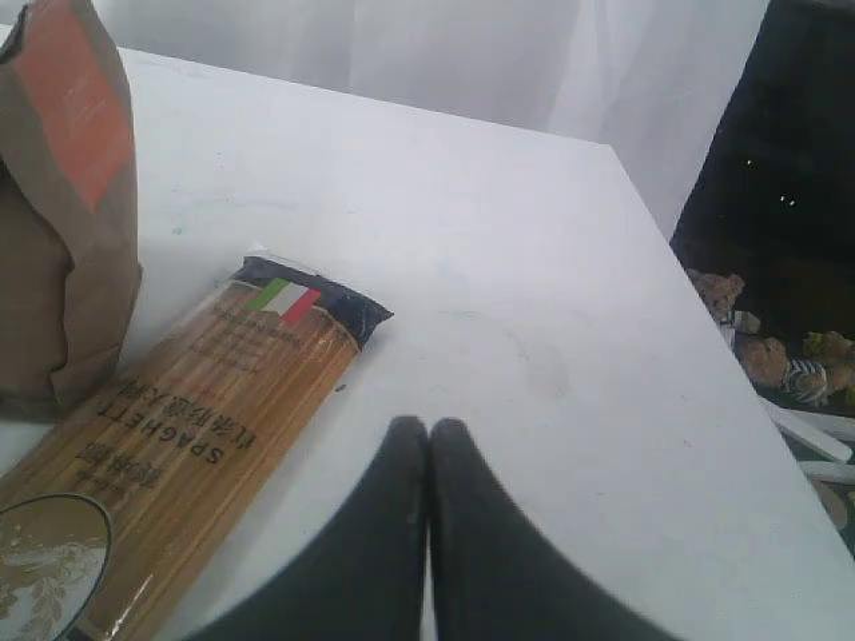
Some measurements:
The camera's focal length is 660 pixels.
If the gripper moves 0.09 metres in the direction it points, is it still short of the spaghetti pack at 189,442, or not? Yes.
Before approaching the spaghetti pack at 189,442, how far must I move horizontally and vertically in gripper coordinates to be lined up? Left 0.094 metres and down 0.080 metres.
